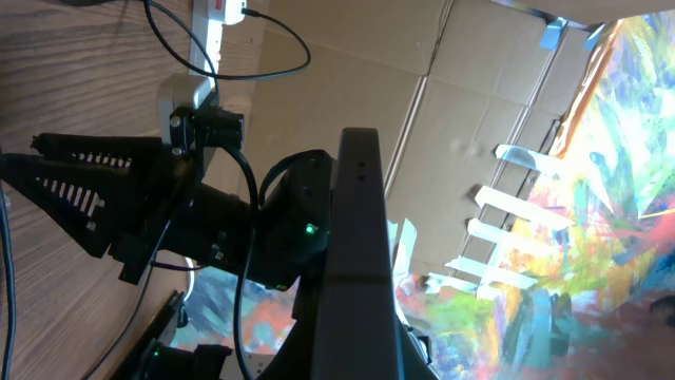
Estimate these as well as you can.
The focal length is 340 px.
Find how much deeper pixel (x=475, y=292) is than pixel (x=190, y=146) in this image. Write numbers in words.
Answer:
ninety-eight centimetres
I need to know if pixel (x=514, y=344) is closer than 200 centimetres to the camera. Answer yes or no.
Answer:
yes
distance camera pixel (x=420, y=282)
Write numbers in words.
Answer:
one hundred seventeen centimetres
